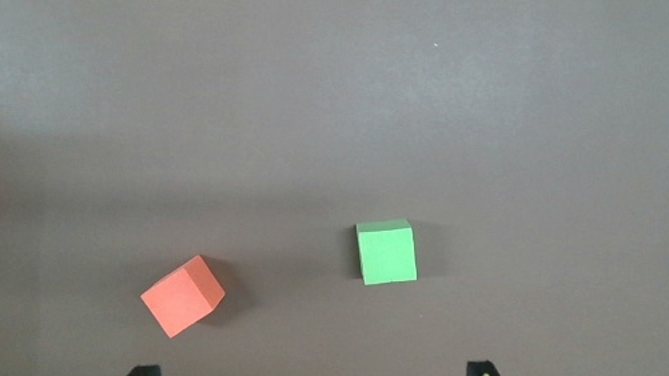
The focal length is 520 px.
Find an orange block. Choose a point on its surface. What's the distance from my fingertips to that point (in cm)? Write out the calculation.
Where the fingertips would meet: at (316, 369), depth ≈ 16.4 cm
Orange block: at (188, 294), depth ≈ 57.8 cm
Forward = object depth − fingertip depth = 57.8 − 16.4 = 41.4 cm
Right of the fingertips ≈ -17.0 cm
Down from the fingertips ≈ 6.6 cm
Straight-line distance = √(forward² + right² + down²) = √(41.4² + (-17.0)² + 6.6²) = 45.2 cm
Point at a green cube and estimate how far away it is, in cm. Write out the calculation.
Position in the image: (387, 247)
Edge pixels: (359, 254), (412, 249)
Apparent size = √((412 − 359)² + (254 − 249)²) = 53 px
Actual size ≈ 5.8 cm
Depth = focal length × actual size ÷ apparent size = 520 × 5.8 ÷ 53 = 56.9 cm
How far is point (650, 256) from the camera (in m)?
0.623
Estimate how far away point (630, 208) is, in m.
0.617
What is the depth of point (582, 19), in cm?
59.2
